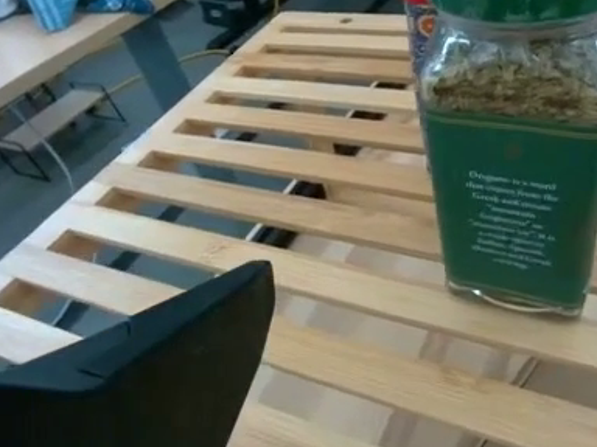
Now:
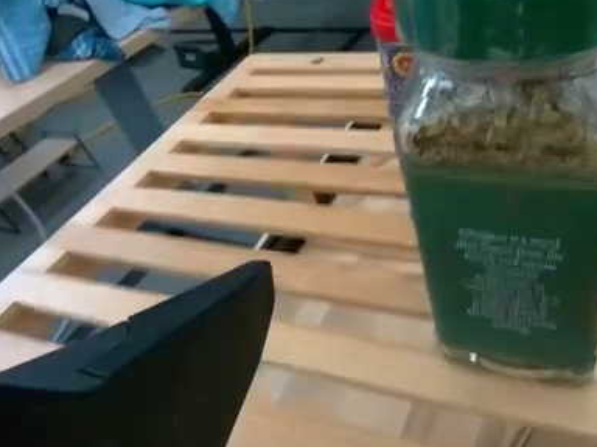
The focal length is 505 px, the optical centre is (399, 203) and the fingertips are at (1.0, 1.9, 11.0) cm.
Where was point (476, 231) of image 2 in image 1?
[483, 174]
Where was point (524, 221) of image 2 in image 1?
[525, 165]
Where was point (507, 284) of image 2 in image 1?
[508, 223]
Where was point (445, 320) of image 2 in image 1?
[453, 256]
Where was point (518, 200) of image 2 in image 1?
[521, 146]
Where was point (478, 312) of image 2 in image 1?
[482, 248]
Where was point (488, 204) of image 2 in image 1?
[495, 149]
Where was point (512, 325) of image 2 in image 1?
[511, 261]
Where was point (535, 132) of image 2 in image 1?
[538, 86]
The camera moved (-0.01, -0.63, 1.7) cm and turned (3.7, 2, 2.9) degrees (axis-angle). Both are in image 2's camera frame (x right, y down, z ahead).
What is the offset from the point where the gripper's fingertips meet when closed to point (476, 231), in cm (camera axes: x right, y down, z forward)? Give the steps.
Same point in image 1: (483, 174)
Lens distortion: small
Without the rotation = (483, 174) rotated by (-3.7, -2, -2.9) degrees = (464, 203)
Disparity in y = 203 - 231 = -28 px
Pixels from centre = 203 - 203 = 0 px
Depth = (focal length * move down - pixels from centre * move ahead) / disparity = (505 * (-0.63) - 0 * 1.7) / (-28) = (-318.15 - 0) / (-28) = -318.15 / (-28) = 11.4 cm
Right of the camera = (x - centre x) * depth / focal length = (476 - 399) * 11.4 / 505 = 1.7 cm
Down from the camera = (y - centre y) * depth / focal length = (231 - 203) * 11.4 / 505 = 0.6 cm
From the fingertips = (right, down, depth) - fingertips = (1.7, 0.6, 11.4) - (1.0, 1.9, 11.0) = (0.7, -1.3, 0.4) cm
If I closed now, would that point be between the fingertips? maybe
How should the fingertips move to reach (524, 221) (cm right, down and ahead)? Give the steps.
Same point in image 1: (525, 165)
Lens distortion: small
Without the rotation = (525, 165) rotated by (-3.7, -2, -2.9) degrees = (505, 192)
Disparity in y = 192 - 221 = -29 px
Pixels from centre = 192 - 203 = -11 px
Depth = (focal length * move down - pixels from centre * move ahead) / disparity = (505 * (-0.63) - (-11) * 1.7) / (-29) = (-318.15 - (-18.7)) / (-29) = -299.45 / (-29) = 10.3 cm
Right of the camera = (x - centre x) * depth / focal length = (524 - 399) * 10.3 / 505 = 2.5 cm
Down from the camera = (y - centre y) * depth / focal length = (221 - 203) * 10.3 / 505 = 0.4 cm
From the fingertips = (right, down, depth) - fingertips = (2.5, 0.4, 10.3) - (1.0, 1.9, 11.0) = (1.5, -1.5, -0.7) cm
If I closed now, would that point be between the fingertips? maybe
